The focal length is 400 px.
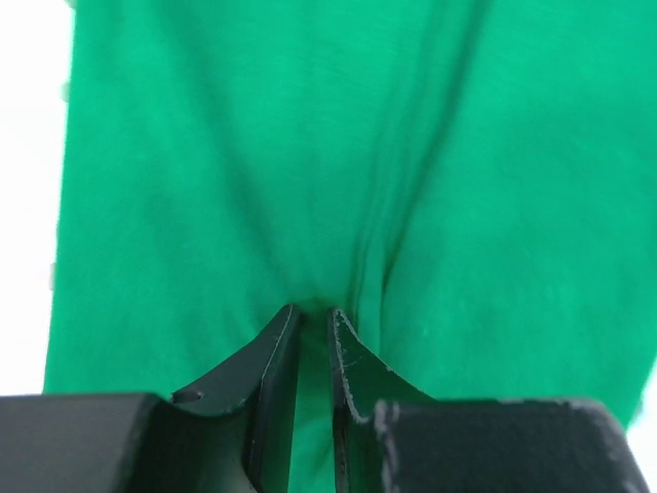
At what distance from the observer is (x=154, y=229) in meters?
0.14

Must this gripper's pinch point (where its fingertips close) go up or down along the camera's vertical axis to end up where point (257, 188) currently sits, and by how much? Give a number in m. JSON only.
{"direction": "up", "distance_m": 0.046}

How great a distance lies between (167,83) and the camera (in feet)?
0.43

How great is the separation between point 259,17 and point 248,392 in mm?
118

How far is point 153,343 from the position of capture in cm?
14.2

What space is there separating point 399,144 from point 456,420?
4.55 inches

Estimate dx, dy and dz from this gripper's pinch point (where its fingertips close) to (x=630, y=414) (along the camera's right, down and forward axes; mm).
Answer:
(121, 38, 3)

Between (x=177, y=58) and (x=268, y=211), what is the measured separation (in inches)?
2.29

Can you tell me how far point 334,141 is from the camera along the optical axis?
137 mm

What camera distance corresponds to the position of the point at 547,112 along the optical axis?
13.4cm

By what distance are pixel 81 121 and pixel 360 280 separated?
4.19 inches

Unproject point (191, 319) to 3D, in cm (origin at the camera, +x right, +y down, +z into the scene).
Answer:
(-5.2, 2.5, 14.4)

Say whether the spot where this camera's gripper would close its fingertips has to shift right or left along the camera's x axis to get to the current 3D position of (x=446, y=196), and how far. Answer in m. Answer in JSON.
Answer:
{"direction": "right", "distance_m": 0.046}

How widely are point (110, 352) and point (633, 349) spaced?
0.619 feet

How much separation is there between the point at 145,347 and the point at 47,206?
0.198 feet

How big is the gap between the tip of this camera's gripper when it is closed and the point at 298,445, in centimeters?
4.9

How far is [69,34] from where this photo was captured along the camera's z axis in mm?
127

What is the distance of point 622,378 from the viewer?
5.83 inches

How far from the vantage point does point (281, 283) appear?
0.479ft

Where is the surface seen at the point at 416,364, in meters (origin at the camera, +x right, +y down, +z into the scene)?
(0.030, 0.042, 0.147)

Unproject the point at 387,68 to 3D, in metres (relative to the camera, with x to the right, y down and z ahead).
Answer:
(0.017, -0.060, 0.131)

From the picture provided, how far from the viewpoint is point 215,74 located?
133mm
